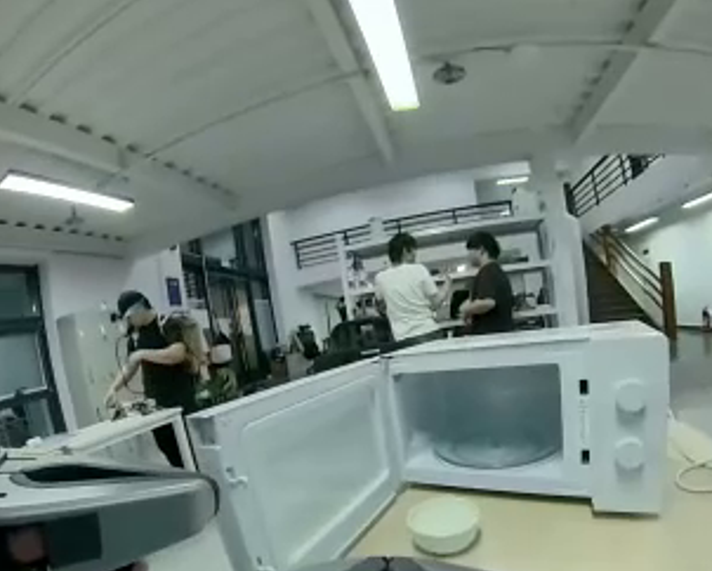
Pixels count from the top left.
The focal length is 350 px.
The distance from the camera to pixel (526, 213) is 317.2 cm.
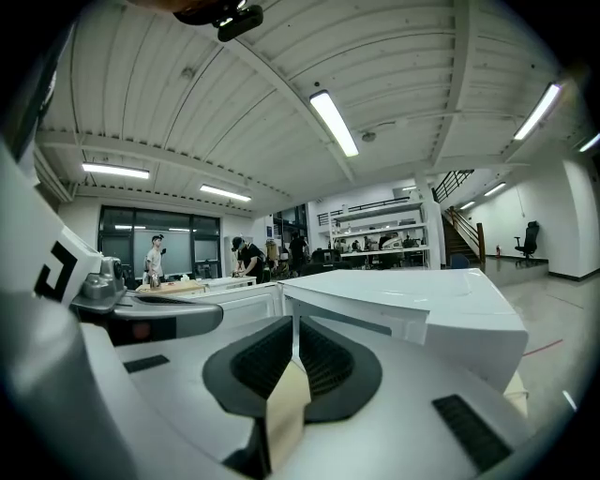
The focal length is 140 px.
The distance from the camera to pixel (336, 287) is 27.3 cm.
